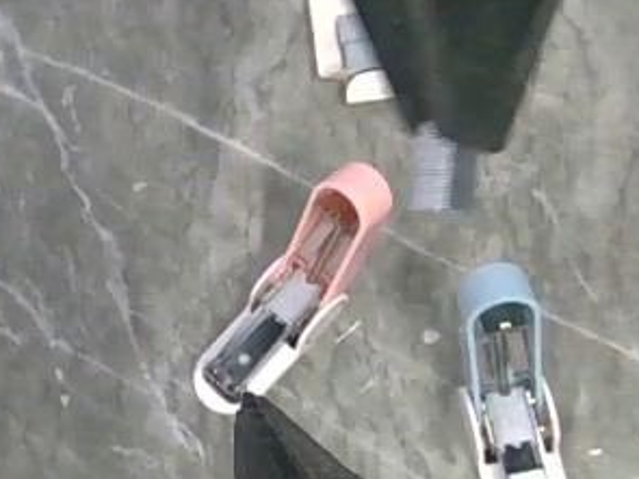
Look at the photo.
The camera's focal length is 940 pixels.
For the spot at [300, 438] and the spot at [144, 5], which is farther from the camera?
The spot at [144, 5].
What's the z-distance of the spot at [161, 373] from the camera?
36.7 centimetres.
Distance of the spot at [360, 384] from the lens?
36.1 centimetres.
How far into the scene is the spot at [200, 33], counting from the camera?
40.3 centimetres.
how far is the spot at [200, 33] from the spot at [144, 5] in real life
3.0 centimetres.
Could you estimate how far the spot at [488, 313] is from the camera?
29.7 centimetres.
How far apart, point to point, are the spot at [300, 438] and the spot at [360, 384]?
23.8 centimetres.
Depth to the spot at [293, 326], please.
34.9 centimetres.
